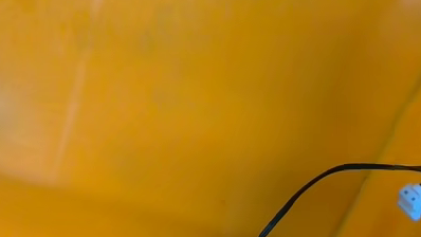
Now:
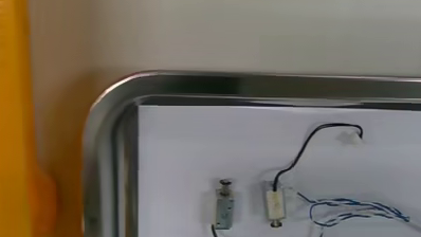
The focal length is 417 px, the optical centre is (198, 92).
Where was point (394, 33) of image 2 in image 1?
out of view
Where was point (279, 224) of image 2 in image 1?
out of view
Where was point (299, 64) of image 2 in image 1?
out of view
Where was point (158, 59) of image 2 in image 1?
out of view
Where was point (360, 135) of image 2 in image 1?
out of view
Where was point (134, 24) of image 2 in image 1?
out of view
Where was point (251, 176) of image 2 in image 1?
out of view
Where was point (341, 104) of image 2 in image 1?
out of view
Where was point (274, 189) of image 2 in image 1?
out of view
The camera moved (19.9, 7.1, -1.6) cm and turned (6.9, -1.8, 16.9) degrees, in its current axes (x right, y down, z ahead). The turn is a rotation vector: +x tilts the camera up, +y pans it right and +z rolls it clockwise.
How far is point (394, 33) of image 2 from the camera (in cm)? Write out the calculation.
Match in image 1: out of view, so can't triangulate
Estimated depth: about 23.6 cm
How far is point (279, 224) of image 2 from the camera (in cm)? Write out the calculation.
Match in image 1: out of view, so can't triangulate
Estimated depth: about 25.2 cm
